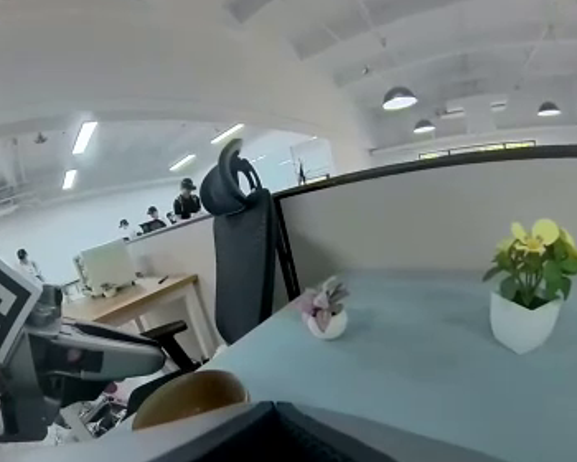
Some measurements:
For the spot at (201, 137) and the spot at (477, 381), whose distance to the camera is larger?
Answer:
The spot at (201, 137).
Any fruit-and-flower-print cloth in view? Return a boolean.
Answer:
False
Depth to the bowl at (188, 395), please.
Answer:
9.0 in.
